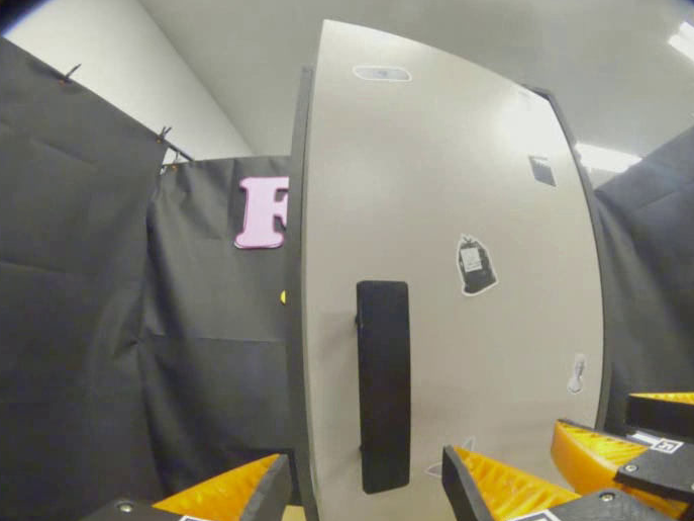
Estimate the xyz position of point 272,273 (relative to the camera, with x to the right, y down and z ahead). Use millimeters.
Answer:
(-250, 47, 1056)

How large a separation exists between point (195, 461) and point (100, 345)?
0.506m

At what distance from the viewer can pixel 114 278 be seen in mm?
866

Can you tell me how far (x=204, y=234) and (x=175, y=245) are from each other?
0.116 meters

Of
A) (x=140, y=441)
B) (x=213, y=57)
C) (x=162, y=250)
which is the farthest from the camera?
(x=213, y=57)

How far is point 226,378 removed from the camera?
87.4 centimetres

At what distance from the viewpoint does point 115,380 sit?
74.9 centimetres

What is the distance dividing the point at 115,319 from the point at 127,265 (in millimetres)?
214

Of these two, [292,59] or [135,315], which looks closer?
[135,315]

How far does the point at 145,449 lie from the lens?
703 mm

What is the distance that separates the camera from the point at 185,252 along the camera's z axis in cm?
103.0

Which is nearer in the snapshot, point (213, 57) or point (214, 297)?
point (214, 297)

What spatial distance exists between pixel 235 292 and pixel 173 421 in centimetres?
52.8

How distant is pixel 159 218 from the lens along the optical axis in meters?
1.057

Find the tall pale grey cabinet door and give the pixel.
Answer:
(448, 322)

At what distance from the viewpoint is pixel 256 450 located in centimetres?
79.6

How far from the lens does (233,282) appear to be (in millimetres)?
1020

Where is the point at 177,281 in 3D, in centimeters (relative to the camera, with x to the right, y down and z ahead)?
(-56.2, 6.9, 96.4)
